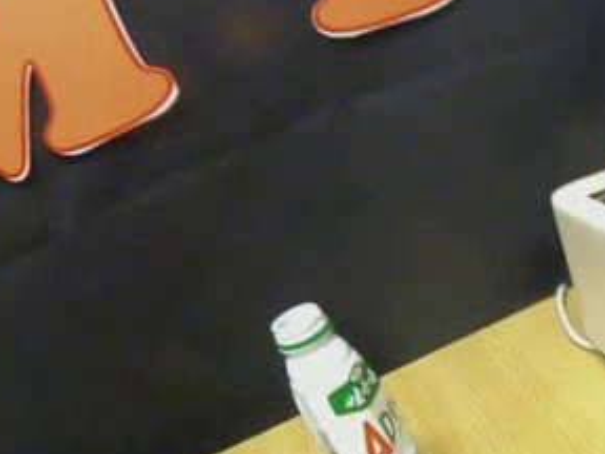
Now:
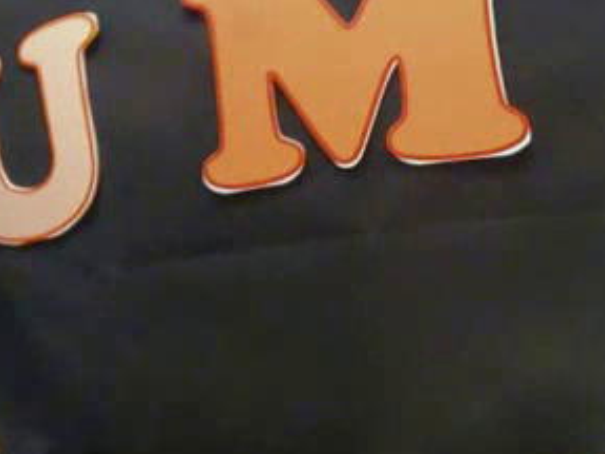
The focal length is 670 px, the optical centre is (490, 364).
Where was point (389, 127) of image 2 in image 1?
[44, 128]
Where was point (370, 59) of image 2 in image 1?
[7, 72]
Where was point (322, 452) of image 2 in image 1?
[113, 453]
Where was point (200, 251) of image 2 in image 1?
out of view
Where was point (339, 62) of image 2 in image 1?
out of view
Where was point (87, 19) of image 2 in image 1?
out of view
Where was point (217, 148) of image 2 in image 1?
out of view
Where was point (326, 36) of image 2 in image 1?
out of view
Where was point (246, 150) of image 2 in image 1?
out of view
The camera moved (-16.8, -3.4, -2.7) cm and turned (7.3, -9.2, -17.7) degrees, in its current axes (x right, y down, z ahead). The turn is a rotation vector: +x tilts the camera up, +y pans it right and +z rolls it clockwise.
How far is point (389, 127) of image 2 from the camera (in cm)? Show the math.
In image 1: (44, 128)
Lens distortion: too large to triangulate
Depth by eye ≈ 66.1 cm
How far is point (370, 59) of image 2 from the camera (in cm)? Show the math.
In image 1: (7, 72)
Lens distortion: too large to triangulate
Depth by eye ≈ 62.7 cm
